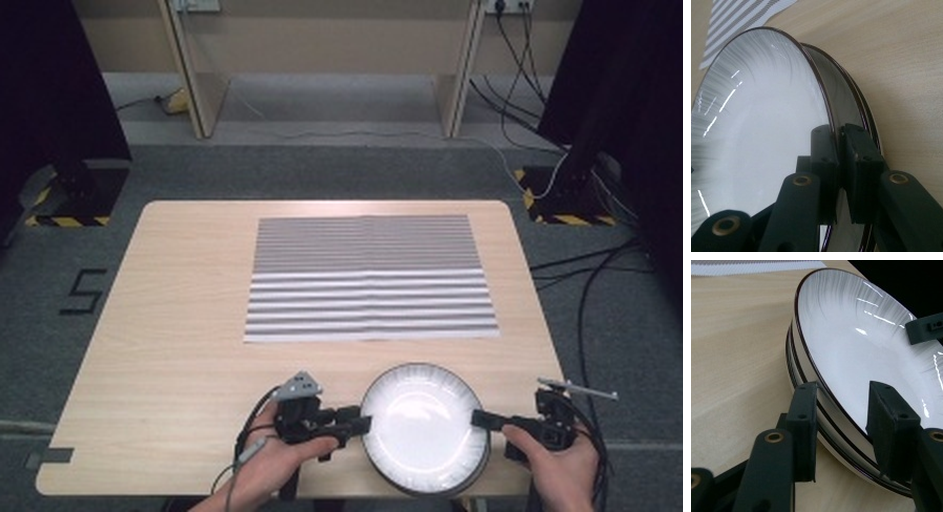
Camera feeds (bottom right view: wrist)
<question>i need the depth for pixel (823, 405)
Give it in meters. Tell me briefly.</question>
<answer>From where the picture was taken, pixel (823, 405) is about 0.105 m away.</answer>
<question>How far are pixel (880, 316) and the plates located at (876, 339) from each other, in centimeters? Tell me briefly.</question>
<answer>Pixel (880, 316) and the plates located at (876, 339) are 2.6 cm apart.</answer>
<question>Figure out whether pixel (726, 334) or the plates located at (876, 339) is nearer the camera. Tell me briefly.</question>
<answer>Checking the plates located at (876, 339) against pixel (726, 334), the one with less depth is pixel (726, 334).</answer>
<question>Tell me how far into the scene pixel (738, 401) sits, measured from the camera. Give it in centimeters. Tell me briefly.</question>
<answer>In this image, the depth of pixel (738, 401) is roughly 15.0 cm.</answer>
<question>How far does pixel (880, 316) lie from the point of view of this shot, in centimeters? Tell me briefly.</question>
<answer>The camera is separated from pixel (880, 316) by 23.4 cm.</answer>
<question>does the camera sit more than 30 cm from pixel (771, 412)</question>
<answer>No.</answer>
